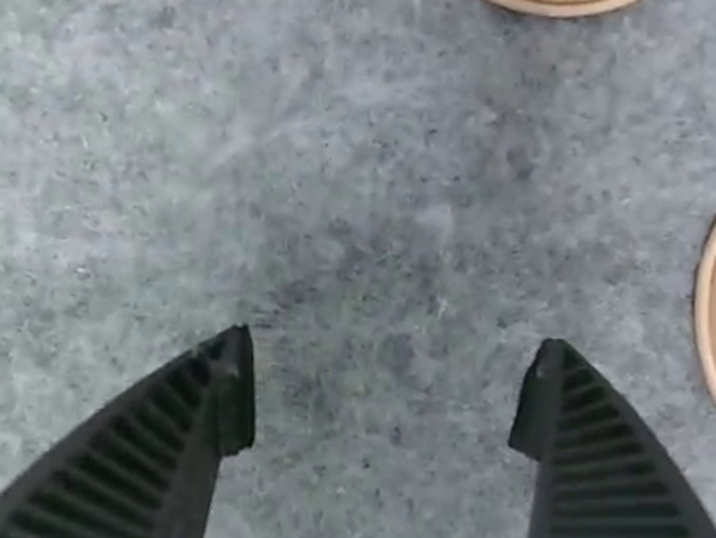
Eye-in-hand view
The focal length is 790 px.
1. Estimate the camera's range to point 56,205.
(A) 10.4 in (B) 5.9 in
(B)
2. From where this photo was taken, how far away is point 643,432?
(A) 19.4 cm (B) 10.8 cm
(B)
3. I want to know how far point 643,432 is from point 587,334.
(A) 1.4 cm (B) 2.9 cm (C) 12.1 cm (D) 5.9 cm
(D)
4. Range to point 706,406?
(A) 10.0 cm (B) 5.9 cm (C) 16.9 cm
(C)
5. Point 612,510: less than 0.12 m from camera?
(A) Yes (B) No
(A)
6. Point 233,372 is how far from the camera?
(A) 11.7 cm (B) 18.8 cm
(A)
